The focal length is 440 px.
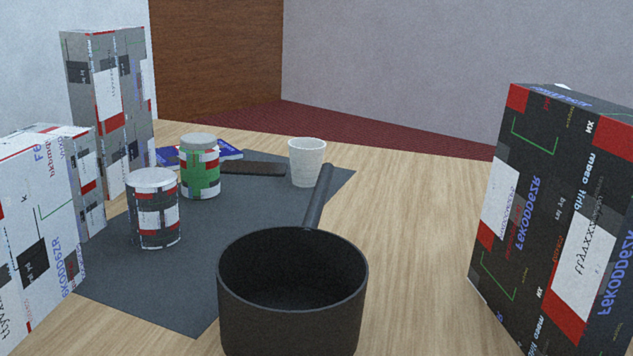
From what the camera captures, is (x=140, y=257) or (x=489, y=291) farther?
(x=140, y=257)

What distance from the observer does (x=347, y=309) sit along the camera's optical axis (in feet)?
1.454

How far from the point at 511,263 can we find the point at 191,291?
40.9 centimetres

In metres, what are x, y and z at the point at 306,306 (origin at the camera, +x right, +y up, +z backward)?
(-0.013, -0.164, -0.566)

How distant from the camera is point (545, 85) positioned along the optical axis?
1.769 feet

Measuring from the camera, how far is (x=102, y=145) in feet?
2.540

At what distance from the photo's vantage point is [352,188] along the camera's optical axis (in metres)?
0.930

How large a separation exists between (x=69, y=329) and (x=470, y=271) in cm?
52.6

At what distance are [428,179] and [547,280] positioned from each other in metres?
0.540

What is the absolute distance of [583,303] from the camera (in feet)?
1.388

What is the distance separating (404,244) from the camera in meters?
0.730

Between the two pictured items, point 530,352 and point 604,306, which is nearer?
point 604,306

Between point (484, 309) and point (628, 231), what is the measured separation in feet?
0.803

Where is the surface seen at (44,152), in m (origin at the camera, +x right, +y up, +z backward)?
(-0.305, 0.029, -0.496)

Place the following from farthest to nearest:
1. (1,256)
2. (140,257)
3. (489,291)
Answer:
(140,257), (489,291), (1,256)

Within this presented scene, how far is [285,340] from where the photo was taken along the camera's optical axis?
0.430 m

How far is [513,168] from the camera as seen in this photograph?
53.4 centimetres
